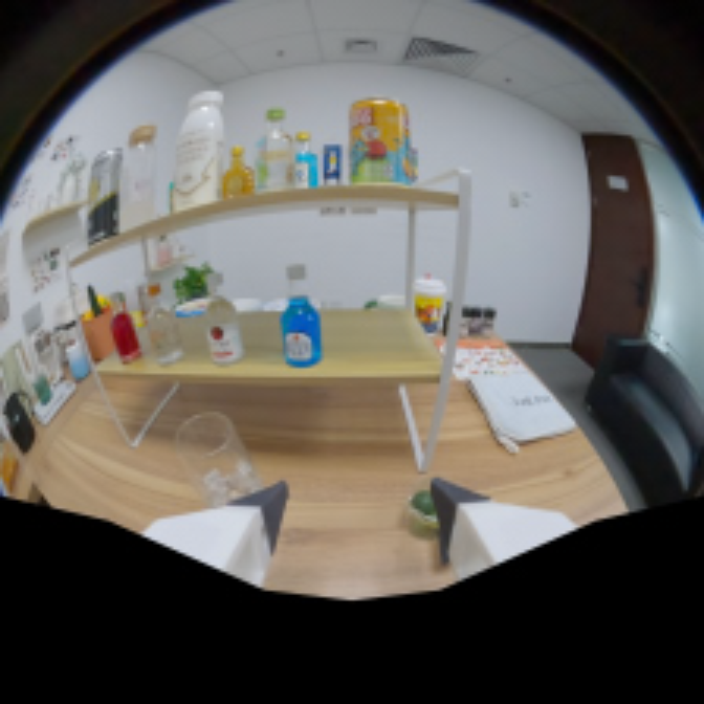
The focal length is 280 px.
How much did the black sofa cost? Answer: Can't tell from the photo.
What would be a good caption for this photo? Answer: Gripper facing a shelf of colourful bottles
Camera distance of the point located at [523, 407]? In cm, please. Number only. Answer: 41.9
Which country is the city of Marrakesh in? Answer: Morocco
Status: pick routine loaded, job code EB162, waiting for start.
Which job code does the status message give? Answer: The job code given is EB162.
What depth does the camera see the tall white bottle located at [196, 152] at? In cm, please. Number only. Answer: 16.9
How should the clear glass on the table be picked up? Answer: Grip it gently but securely around its sides and keep it upright so that nothing inside spills.
